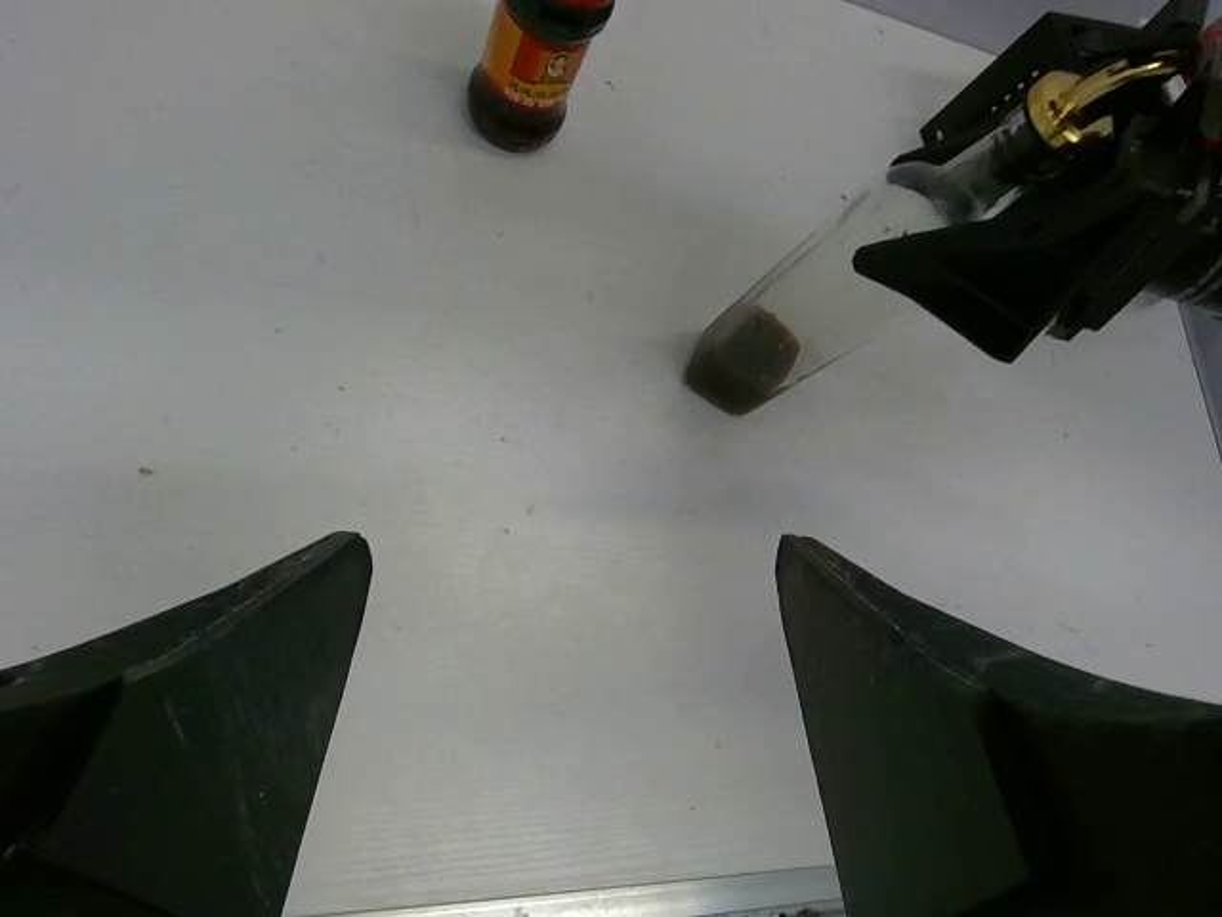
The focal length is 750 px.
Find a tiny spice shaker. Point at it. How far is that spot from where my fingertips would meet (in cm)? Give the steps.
Where the fingertips would meet: at (569, 550), depth ≈ 14.9 cm
Tiny spice shaker: at (524, 77), depth ≈ 44.2 cm
Forward = object depth - fingertip depth = 44.2 - 14.9 = 29.3 cm
Right of the fingertips ≈ -3.8 cm
Down from the fingertips ≈ -24.7 cm
Distance = √(forward² + right² + down²) = √(29.3² + (-3.8)² + (-24.7)²) = 38.5 cm
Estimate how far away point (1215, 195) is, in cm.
24.8
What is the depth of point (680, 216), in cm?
53.7
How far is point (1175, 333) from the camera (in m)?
0.700
